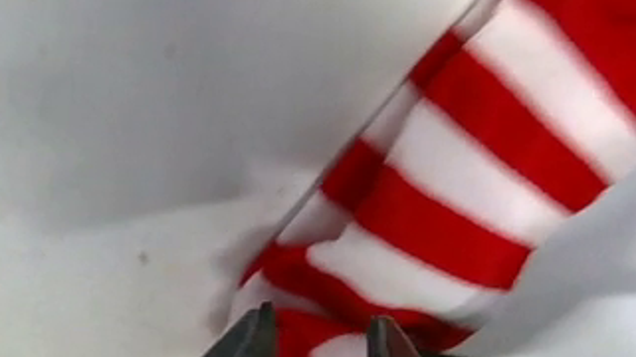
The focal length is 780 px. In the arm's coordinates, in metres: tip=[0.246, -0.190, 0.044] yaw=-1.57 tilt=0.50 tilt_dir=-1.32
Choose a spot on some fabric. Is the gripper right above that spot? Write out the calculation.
Fabric: pixel (573, 68)
Going straight down, the gripper lands at: (245, 207)
Error right in the picture ≈ 0.076 m
Error up in the picture ≈ 0.022 m
Picture right, in the arm's axes = (cos(yaw), sin(yaw)) = (cos(-1.57), sin(-1.57)) = (0.001, -1.000)
Picture up, in the arm's axes = (-sin(yaw), cos(yaw)) = (1.000, 0.001)
Move = error right · picture right + error up · picture up = 0.076 · (0.001, -1.000) + 0.022 · (1.000, 0.001) = (0.022, -0.076) m
Goal = tip + move = (0.246, -0.190) + (0.022, -0.076) = (0.268, -0.266) m
Length of the move = √(0.022² + (-0.076)²) = 0.079 m
Lined up (within 0.02 m)? 0.079 ≥ 0.02, so no
